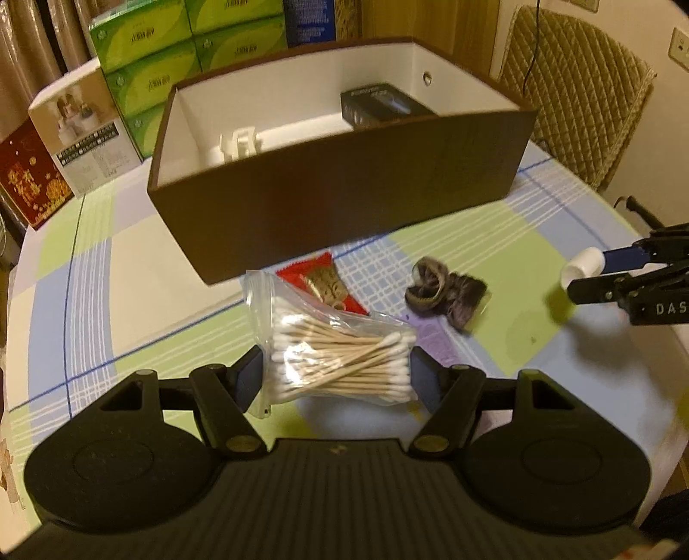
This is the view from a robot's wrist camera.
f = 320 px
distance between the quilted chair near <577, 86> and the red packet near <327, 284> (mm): 843
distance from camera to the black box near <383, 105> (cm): 37.4
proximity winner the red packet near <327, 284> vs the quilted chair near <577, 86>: red packet
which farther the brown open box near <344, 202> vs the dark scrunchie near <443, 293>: brown open box
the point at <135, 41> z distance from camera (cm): 27.1
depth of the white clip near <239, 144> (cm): 39.7
